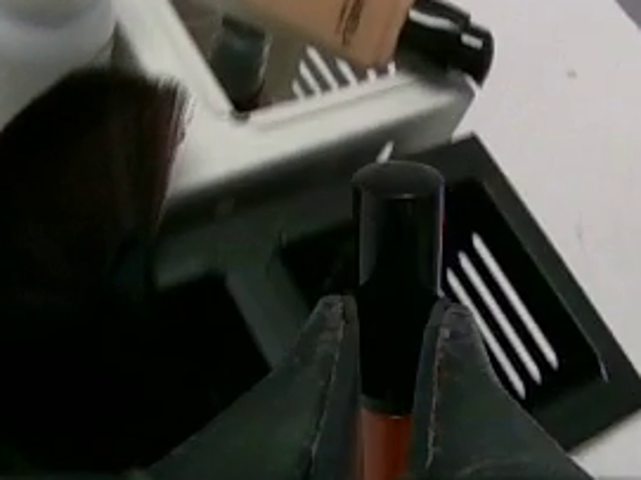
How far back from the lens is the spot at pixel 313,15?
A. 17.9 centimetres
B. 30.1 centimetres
B
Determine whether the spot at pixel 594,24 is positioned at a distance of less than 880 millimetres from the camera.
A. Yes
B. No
A
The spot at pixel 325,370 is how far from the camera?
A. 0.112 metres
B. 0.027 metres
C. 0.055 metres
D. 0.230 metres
A
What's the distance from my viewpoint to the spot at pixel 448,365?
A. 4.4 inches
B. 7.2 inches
A
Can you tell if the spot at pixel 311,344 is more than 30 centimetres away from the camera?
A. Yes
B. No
B
